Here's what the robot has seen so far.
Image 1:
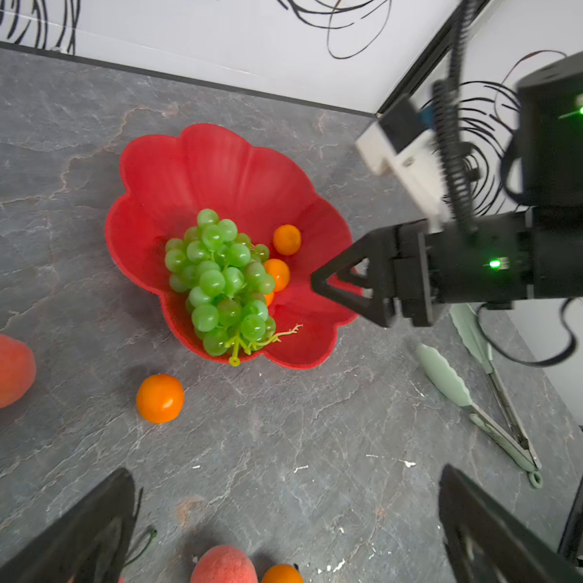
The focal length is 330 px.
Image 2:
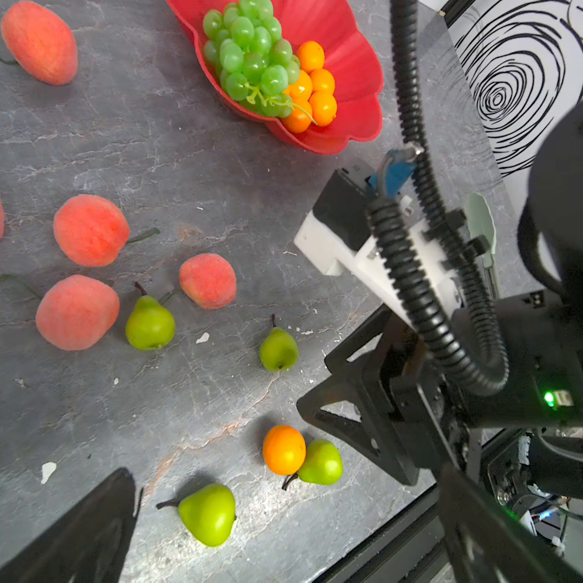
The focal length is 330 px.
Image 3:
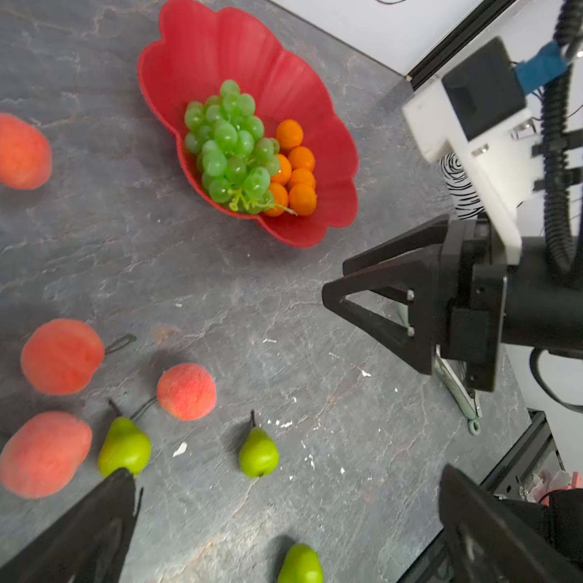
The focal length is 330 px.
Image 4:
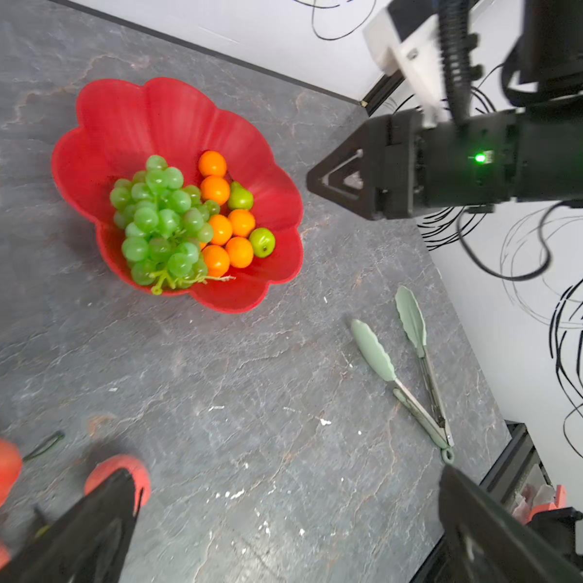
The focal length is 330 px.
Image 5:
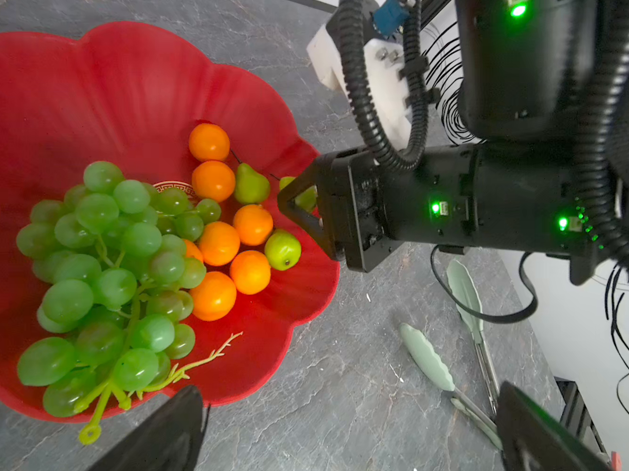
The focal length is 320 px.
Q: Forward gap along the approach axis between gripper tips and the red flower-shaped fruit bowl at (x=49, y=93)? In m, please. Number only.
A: 0.151
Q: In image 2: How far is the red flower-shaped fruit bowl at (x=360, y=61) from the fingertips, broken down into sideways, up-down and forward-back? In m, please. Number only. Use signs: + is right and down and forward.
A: (0.092, -0.147, 0.404)
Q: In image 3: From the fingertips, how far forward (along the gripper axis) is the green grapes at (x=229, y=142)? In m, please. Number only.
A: 0.222
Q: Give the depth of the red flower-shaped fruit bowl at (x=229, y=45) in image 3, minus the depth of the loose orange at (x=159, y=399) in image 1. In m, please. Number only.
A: 0.125
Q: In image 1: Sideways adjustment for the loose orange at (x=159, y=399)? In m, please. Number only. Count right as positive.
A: -0.087
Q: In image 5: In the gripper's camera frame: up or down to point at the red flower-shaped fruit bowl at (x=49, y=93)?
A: up
